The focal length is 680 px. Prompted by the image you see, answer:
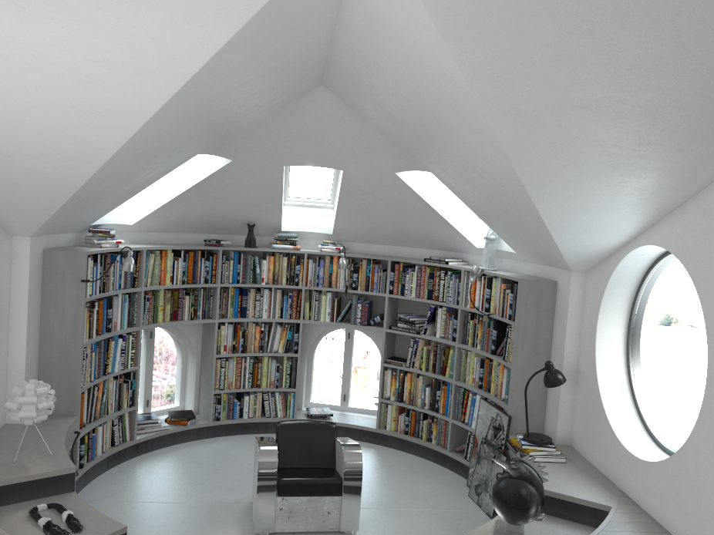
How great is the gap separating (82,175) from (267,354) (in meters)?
3.74

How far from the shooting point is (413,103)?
413 centimetres

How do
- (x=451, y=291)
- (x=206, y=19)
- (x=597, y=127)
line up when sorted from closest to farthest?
(x=206, y=19)
(x=597, y=127)
(x=451, y=291)

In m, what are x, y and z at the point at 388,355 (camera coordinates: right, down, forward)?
(0.34, 0.97, 7.56)

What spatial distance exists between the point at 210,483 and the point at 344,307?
2362 mm

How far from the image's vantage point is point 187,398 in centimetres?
765

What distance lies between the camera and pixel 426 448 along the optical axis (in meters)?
7.18

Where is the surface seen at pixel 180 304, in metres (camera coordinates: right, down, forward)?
(-1.82, 0.38, 7.03)

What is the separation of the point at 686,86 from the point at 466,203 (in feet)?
9.78

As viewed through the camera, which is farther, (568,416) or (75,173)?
(568,416)

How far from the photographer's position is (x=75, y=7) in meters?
2.71

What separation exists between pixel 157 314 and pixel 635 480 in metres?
4.53

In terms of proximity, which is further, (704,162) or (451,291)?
(451,291)

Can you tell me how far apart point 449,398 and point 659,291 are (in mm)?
24979

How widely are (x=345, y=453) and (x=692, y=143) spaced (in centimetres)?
338

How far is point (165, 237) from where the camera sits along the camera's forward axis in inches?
280

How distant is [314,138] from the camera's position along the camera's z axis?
244 inches

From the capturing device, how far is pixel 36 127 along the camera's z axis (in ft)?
11.9

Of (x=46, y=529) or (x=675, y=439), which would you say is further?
(x=675, y=439)

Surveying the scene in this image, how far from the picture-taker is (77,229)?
6000 millimetres

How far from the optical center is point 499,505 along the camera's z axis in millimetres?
4371

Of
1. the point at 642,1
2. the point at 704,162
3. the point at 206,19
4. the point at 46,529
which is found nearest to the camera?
the point at 642,1

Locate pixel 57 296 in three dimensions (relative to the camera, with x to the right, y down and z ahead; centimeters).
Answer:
(-245, 24, 559)
